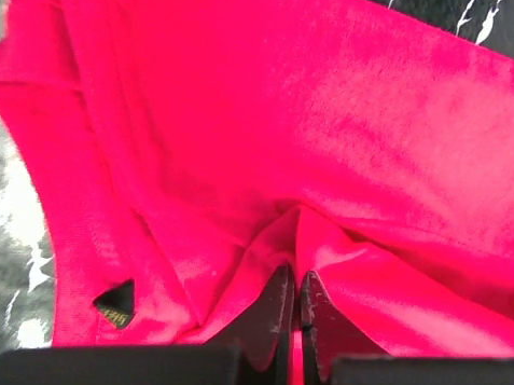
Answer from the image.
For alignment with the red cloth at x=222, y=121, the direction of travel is left.
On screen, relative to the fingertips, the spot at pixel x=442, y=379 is lower.
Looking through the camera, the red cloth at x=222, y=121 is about 13 centimetres away.
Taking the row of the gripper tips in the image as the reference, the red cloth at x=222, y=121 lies above it.
